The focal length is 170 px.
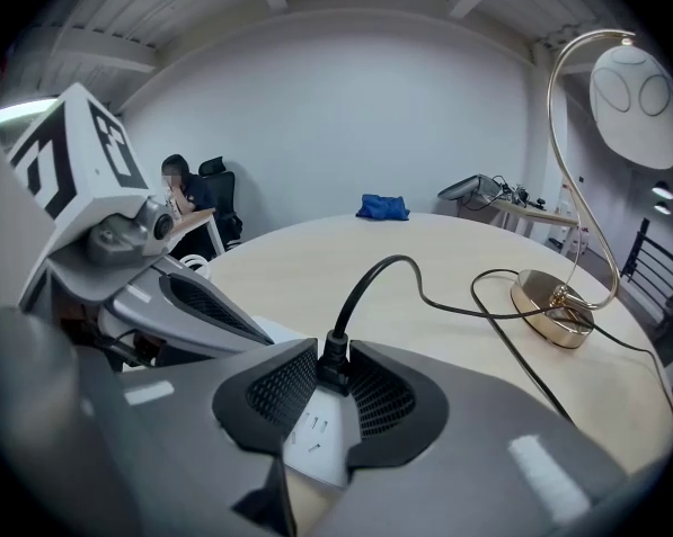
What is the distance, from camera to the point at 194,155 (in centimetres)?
128.0

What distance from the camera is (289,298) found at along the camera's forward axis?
0.725ft

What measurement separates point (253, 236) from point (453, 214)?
7.080 ft

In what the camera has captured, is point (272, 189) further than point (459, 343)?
Yes

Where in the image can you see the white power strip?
(312,438)

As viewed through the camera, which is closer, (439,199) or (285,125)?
(285,125)

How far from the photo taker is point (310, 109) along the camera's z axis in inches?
44.07

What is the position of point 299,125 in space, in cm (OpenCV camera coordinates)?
(-32.8, -124.7, 119.5)

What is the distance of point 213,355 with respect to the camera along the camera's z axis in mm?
72

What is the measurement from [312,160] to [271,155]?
1.307 ft

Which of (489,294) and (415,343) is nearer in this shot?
(415,343)

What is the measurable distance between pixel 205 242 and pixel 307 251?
1255 millimetres

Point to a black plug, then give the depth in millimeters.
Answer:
(335, 360), 104 millimeters

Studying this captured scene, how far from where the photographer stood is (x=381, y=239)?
0.37m

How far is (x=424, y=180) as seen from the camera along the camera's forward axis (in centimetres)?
137.2

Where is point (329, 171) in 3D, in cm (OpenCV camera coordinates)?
(-6.2, -87.0, 139.6)

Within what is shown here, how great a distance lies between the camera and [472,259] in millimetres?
277

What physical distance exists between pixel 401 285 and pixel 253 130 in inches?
72.37

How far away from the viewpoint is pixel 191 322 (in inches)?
2.89
